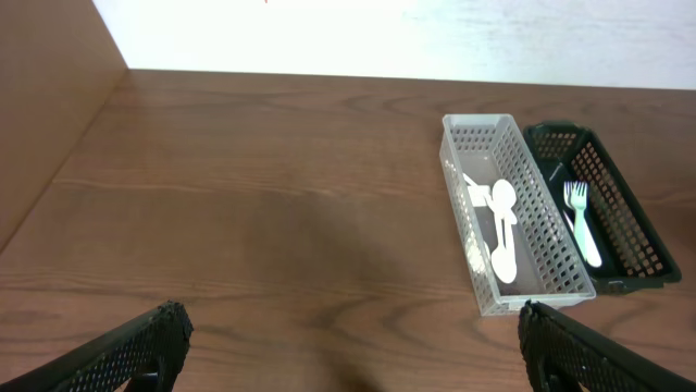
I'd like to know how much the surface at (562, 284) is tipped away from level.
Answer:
87°.
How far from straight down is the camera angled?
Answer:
37°.
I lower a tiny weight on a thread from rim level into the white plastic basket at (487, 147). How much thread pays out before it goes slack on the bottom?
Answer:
3.5 inches.
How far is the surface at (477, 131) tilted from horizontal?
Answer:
84°.
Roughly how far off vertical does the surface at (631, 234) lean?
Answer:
5°.
